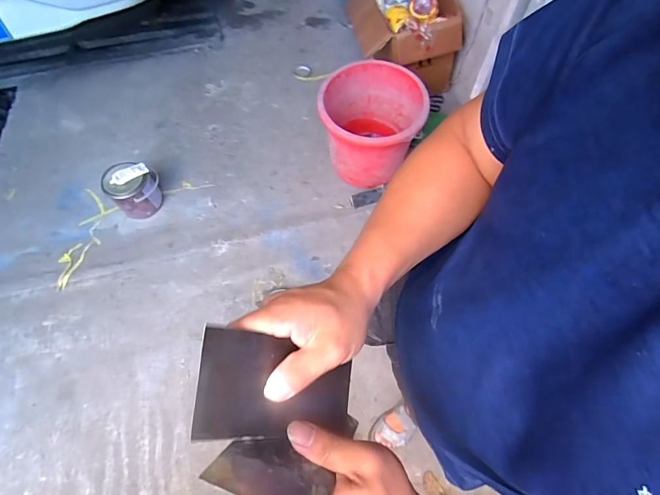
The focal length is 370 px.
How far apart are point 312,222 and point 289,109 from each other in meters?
0.722

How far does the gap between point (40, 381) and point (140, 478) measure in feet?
1.546

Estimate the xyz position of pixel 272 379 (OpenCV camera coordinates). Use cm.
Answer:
(-4.2, 9.5, 26.9)

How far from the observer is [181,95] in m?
1.913

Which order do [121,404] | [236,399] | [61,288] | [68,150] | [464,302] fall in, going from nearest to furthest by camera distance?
[236,399]
[464,302]
[121,404]
[61,288]
[68,150]

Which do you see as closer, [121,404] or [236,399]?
[236,399]

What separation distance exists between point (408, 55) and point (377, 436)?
1438 millimetres

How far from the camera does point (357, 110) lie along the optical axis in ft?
5.170

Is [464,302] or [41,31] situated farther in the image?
[41,31]

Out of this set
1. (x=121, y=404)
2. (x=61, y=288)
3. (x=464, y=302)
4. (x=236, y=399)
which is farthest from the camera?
(x=61, y=288)

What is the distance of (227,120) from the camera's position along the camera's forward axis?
1.798 metres

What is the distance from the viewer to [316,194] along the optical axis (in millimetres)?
1568

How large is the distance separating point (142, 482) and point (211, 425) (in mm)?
1260

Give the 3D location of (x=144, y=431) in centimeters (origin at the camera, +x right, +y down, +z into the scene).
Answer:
(-61.0, 60.4, 122.6)

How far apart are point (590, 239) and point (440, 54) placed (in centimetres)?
162.3

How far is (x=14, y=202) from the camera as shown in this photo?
5.228ft

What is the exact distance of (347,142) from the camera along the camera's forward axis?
1277mm

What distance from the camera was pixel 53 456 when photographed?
3.962 ft

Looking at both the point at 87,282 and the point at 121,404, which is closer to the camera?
the point at 121,404

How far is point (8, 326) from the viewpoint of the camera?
1.324 metres

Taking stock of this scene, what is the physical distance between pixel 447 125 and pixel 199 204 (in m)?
1.350

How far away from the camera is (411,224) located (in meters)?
0.332

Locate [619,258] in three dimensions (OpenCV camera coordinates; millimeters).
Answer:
(149, 6, 193)
